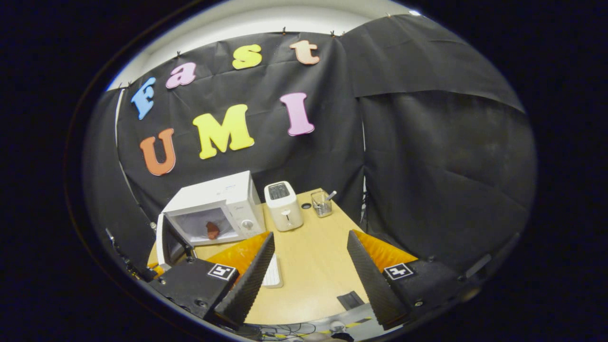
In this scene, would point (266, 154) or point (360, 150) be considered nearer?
point (266, 154)

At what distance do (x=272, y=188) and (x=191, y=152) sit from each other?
0.61m

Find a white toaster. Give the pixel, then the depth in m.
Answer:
(284, 204), 0.580 m

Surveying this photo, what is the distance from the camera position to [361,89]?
0.83 meters

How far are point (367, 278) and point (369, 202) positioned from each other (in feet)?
4.24

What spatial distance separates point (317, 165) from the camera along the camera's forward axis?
1.03 meters

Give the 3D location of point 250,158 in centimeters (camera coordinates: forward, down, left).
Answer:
(88.9, -11.8, 34.5)

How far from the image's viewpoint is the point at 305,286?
1.128 feet

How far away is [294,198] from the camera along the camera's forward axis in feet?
1.98

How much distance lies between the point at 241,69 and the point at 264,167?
0.78 m

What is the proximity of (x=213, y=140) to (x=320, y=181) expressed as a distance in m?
0.80

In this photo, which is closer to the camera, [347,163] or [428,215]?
[428,215]

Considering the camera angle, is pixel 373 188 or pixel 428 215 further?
pixel 373 188

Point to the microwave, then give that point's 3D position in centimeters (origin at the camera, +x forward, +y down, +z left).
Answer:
(223, 199), at (46.6, 9.7, 28.5)

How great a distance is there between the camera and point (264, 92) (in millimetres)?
794

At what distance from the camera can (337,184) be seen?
3.676 ft

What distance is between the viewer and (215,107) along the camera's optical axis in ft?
2.41

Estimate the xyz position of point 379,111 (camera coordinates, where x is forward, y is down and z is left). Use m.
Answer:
(0.790, -0.449, -0.459)

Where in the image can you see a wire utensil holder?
[322,204]

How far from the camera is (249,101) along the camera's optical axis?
0.79 meters
